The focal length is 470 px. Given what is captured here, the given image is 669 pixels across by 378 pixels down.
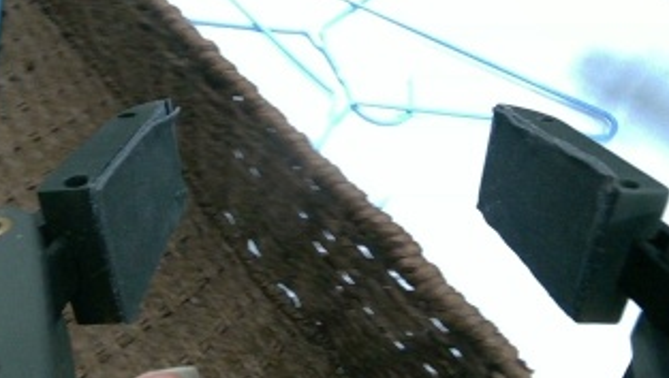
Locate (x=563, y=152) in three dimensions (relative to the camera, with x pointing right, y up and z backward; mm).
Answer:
(43, 7, -90)

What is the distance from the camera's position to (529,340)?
26.9cm

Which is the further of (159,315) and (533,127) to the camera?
(159,315)

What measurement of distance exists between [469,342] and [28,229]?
0.375 ft

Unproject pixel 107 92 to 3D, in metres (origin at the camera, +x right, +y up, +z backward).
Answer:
(-0.141, 0.060, -0.279)

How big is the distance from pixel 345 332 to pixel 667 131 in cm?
34.5

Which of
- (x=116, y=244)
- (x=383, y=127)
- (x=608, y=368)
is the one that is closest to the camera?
(x=116, y=244)

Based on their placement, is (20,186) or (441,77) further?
(441,77)

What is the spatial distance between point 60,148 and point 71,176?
0.21m

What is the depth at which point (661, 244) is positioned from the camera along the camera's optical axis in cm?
8.3

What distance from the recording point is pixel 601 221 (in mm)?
81

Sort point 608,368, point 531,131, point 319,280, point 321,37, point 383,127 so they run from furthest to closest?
point 321,37
point 383,127
point 608,368
point 319,280
point 531,131

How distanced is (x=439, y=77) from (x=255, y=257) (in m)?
0.21

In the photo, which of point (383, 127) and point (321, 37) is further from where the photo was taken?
point (321, 37)

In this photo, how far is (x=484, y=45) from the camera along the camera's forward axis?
396mm

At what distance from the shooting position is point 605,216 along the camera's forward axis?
0.08 metres

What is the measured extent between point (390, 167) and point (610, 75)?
0.802ft

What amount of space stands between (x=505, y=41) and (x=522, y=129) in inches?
13.46

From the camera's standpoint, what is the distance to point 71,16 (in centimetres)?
26.2

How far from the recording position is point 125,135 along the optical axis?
0.09m

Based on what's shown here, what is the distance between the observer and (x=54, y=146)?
0.25m

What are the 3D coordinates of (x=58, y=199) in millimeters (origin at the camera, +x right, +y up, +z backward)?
(-43, -2, -70)

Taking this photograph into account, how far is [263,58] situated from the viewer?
33.1 cm
